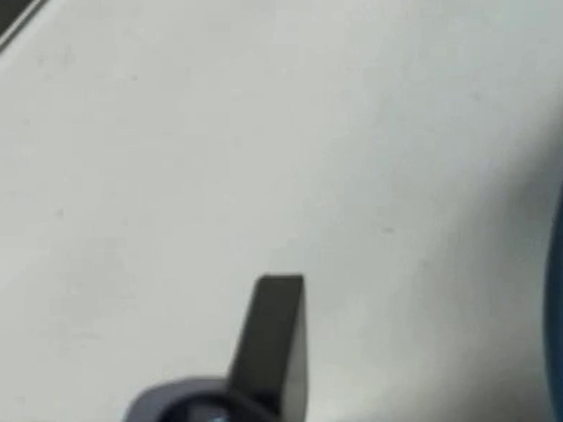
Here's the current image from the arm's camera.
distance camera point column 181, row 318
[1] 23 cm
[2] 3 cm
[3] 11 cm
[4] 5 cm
1
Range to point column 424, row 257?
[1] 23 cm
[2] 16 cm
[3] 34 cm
1
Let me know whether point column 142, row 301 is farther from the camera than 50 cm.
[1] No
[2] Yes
1
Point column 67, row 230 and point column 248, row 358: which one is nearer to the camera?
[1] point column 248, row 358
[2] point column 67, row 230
1
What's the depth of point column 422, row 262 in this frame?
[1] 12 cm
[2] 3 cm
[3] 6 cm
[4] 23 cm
4
